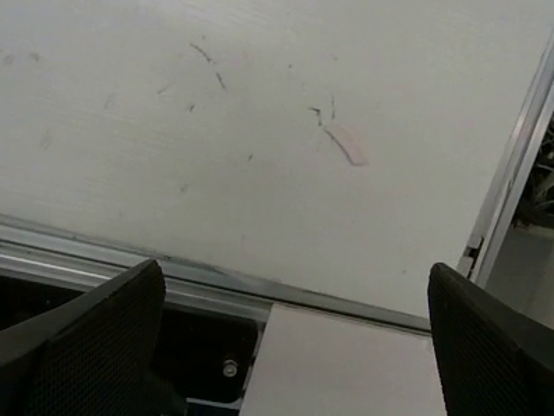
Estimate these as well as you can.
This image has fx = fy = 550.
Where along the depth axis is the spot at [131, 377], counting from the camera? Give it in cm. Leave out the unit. 12.6
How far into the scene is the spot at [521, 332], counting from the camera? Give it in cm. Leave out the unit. 9.2
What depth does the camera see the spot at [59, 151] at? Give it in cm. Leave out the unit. 36.8
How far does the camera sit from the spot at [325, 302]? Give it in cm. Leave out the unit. 41.8
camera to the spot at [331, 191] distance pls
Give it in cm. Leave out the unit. 39.4
